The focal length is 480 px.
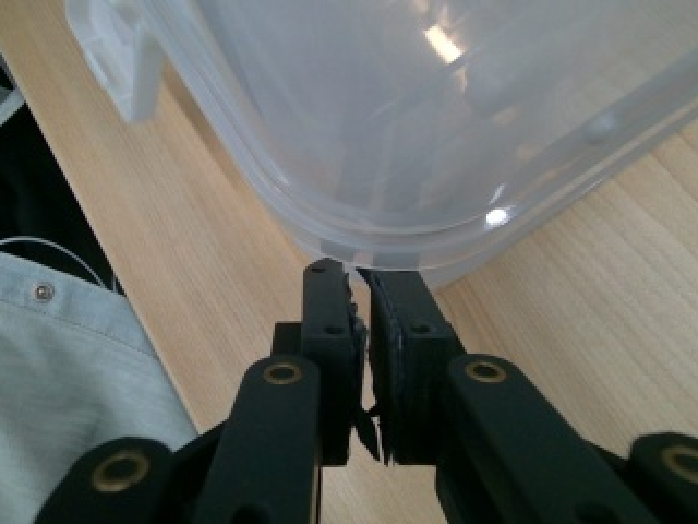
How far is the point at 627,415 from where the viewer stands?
0.192m

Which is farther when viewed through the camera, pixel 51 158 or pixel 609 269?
pixel 51 158

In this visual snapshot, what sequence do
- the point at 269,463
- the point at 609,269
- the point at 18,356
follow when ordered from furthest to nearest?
the point at 18,356 > the point at 609,269 > the point at 269,463

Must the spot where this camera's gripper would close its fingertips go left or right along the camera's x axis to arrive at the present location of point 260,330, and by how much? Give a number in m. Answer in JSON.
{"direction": "left", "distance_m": 0.042}

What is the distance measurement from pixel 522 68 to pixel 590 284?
0.341 ft

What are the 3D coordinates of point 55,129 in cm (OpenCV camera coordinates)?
(-16.5, -7.4, 25.4)

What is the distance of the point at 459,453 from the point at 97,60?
20.7cm

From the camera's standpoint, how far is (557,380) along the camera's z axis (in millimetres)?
198

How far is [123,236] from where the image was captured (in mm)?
236

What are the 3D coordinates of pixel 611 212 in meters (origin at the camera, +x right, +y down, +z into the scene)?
(0.110, -0.021, 0.207)

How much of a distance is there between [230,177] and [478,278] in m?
0.127

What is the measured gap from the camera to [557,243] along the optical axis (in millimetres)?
208

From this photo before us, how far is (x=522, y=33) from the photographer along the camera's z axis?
22.9cm

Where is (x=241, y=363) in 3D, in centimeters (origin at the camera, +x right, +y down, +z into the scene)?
(-5.0, 4.7, 21.6)

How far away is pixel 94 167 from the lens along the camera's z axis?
24.6 centimetres

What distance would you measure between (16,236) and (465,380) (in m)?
0.283

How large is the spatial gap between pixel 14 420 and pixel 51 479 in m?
0.034

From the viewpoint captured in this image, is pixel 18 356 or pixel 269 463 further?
pixel 18 356

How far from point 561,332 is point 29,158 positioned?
0.315m

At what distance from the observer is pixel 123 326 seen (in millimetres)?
261

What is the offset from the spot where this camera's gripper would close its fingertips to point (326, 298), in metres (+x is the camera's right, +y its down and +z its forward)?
(-0.006, 0.001, -0.019)

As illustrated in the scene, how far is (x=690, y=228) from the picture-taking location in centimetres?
20.2

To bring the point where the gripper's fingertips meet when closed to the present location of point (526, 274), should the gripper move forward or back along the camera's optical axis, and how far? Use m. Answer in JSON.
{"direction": "forward", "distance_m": 0.094}

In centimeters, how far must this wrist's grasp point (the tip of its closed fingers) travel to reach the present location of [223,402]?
13.0

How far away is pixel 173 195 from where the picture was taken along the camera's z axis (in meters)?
0.236

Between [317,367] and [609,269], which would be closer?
[317,367]

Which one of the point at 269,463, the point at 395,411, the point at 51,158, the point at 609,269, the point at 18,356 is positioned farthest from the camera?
the point at 51,158
